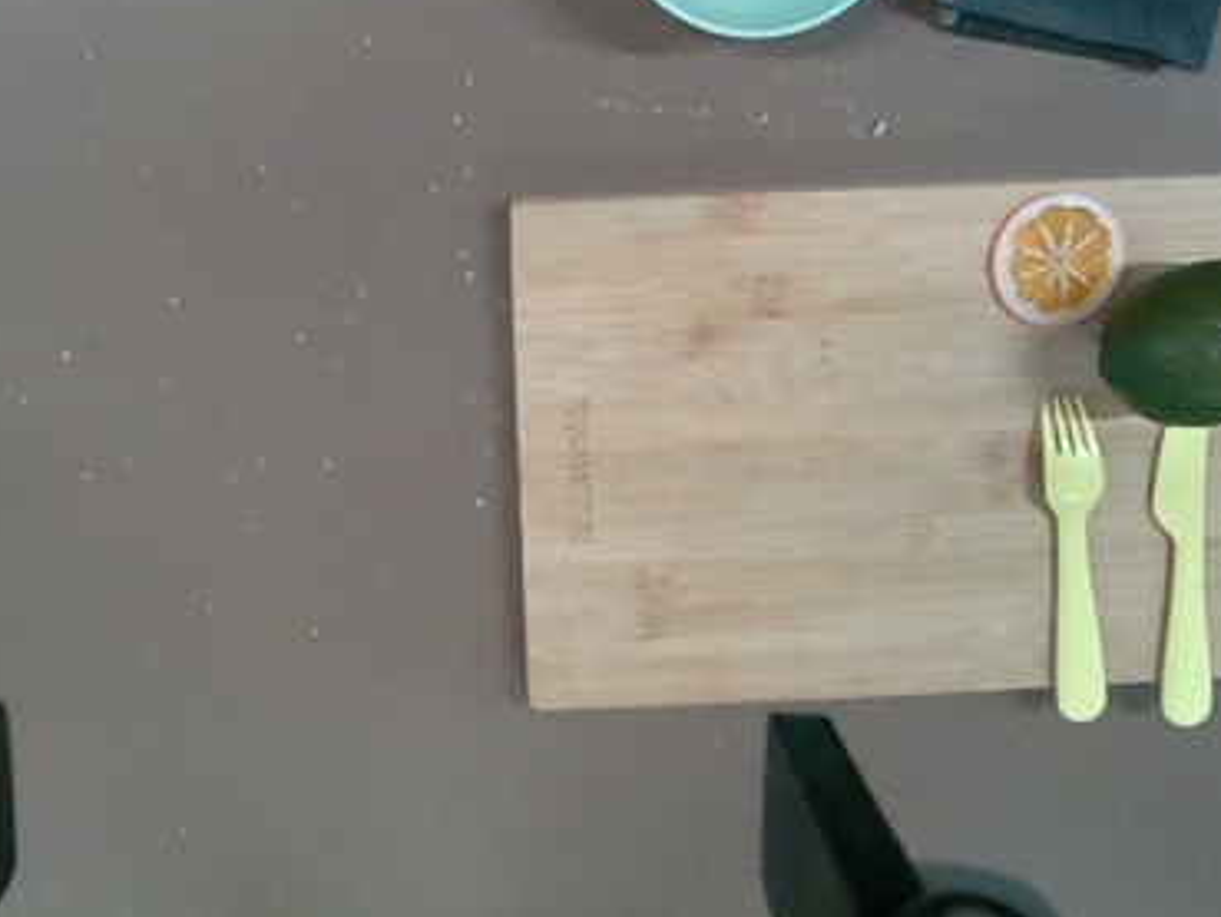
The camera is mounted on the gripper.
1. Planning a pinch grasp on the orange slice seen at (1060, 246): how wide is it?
2.2in.
